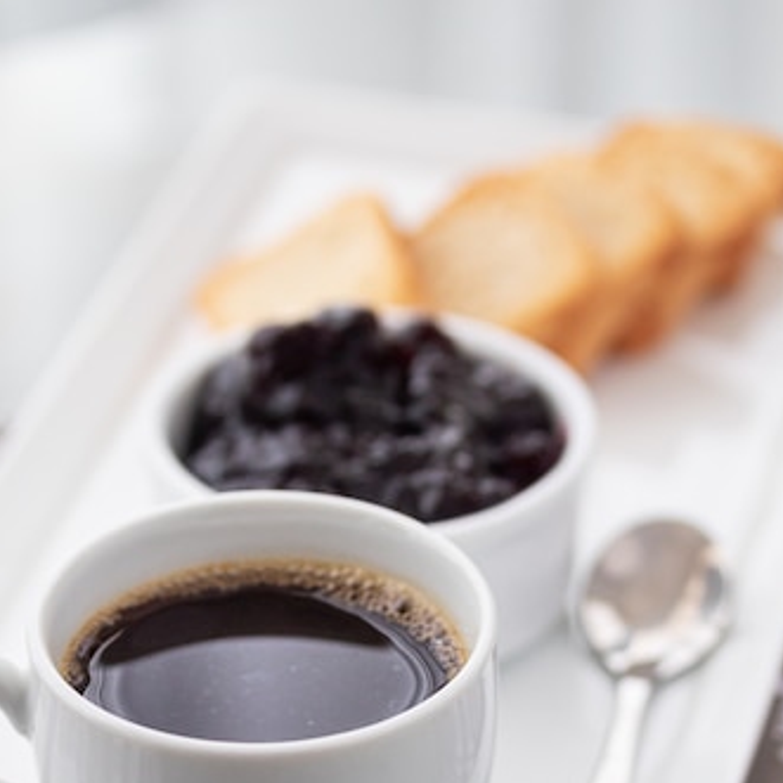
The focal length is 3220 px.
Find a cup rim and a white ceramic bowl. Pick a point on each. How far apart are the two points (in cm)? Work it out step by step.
Cup rim: at (270, 552), depth ~ 46.5 cm
White ceramic bowl: at (486, 535), depth ~ 50.2 cm
Offset across the image ~ 3.3 cm
Depth offset = 50.2 - 46.5 = 3.7 cm
Distance = sqrt(offset across the image**2 + depth offset**2) = sqrt(3.3**2 + 3.7**2) = 5.0 cm
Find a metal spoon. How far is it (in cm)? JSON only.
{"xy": [639, 649], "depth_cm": 51.4}
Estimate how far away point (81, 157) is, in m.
0.682
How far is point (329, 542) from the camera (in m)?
0.464
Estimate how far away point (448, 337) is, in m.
0.547
